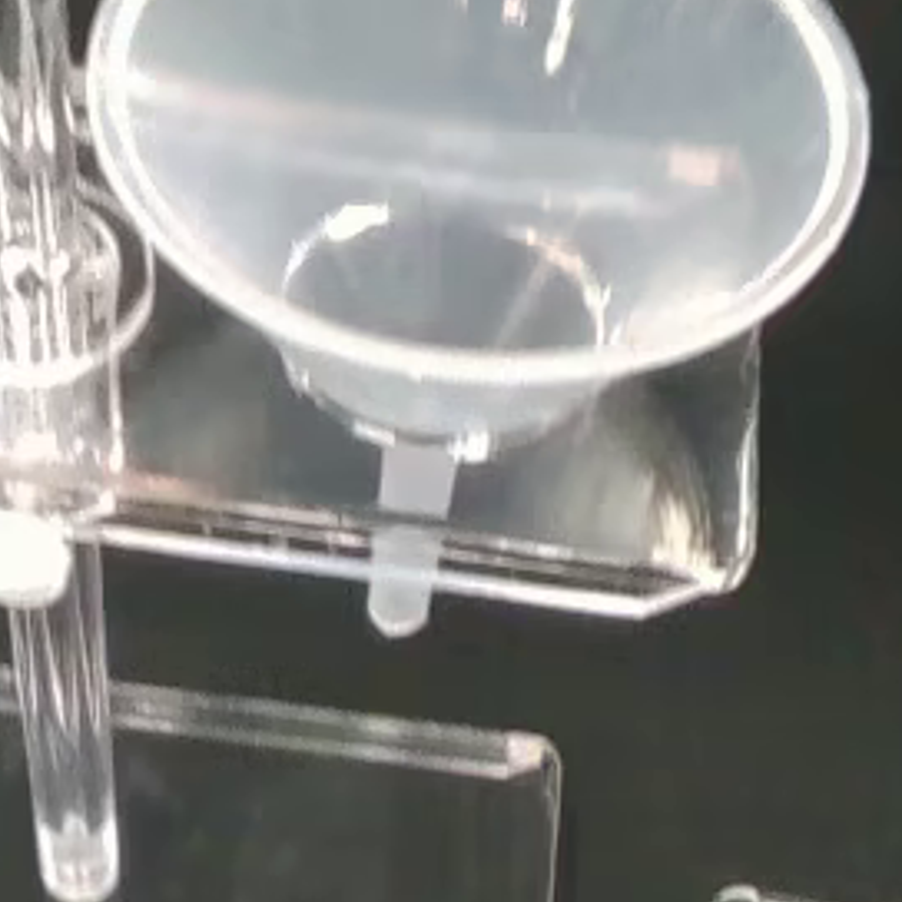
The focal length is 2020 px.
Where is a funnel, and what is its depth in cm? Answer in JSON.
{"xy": [502, 167], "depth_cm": 27.2}
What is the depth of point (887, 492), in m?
0.500
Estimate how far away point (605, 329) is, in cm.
25.5
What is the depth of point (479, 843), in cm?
43.7
